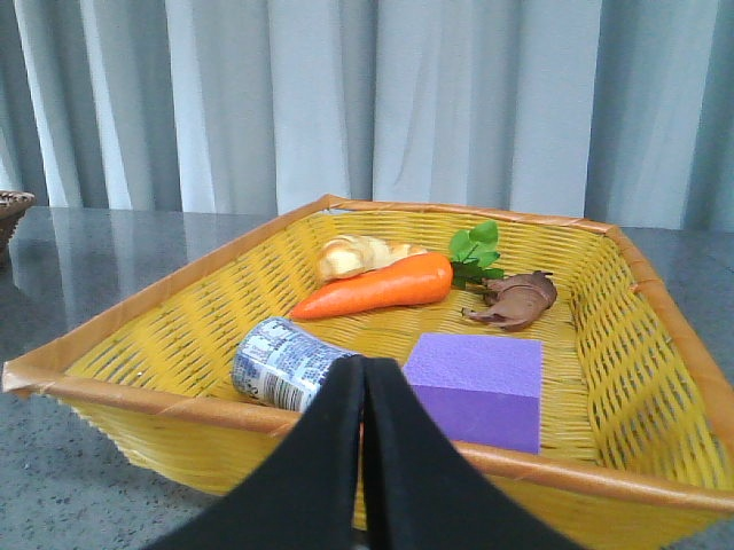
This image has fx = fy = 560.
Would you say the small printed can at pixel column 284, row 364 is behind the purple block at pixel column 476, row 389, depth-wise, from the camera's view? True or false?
True.
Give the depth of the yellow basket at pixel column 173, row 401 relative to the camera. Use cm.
20.8
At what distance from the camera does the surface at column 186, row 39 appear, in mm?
715
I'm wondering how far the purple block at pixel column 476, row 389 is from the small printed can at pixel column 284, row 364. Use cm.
10.5
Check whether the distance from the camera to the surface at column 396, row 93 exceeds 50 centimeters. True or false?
True.
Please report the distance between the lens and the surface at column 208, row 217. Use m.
0.754
